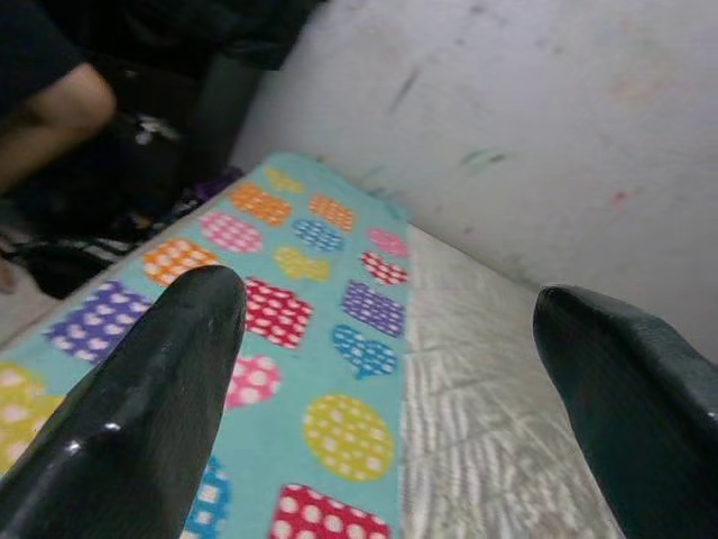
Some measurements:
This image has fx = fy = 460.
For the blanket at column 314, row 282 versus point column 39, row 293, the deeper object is point column 39, row 293.
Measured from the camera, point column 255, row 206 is 968 millimeters away.
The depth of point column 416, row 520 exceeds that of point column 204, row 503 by 103 millimeters.
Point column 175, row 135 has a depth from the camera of 1065 millimeters.
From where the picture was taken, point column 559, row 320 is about 91 millimeters away.
